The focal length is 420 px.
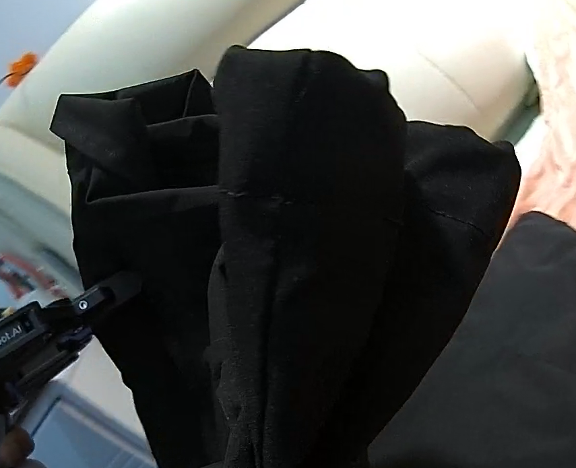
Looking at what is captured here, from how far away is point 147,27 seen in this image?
2.022 ft

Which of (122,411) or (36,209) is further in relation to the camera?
(36,209)

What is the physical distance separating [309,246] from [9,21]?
0.891 meters

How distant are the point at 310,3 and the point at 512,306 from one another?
616mm

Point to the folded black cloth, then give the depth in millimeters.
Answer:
(567,374), 217 millimeters

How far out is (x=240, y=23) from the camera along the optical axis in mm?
659

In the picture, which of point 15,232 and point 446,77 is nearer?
point 15,232

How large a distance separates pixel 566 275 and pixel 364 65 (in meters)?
0.497

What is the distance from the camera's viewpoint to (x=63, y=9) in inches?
25.77

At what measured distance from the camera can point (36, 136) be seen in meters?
0.566

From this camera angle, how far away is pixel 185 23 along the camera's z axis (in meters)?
0.633

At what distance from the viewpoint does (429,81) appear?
0.671 metres

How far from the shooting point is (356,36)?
660mm

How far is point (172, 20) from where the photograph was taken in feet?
2.057

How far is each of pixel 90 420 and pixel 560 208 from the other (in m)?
0.556

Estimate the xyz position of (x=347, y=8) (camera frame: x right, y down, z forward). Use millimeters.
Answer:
(108, -412, 667)

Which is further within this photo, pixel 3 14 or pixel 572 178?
pixel 3 14

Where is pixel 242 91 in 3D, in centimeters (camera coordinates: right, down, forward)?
(-0.8, -2.8, 7.7)
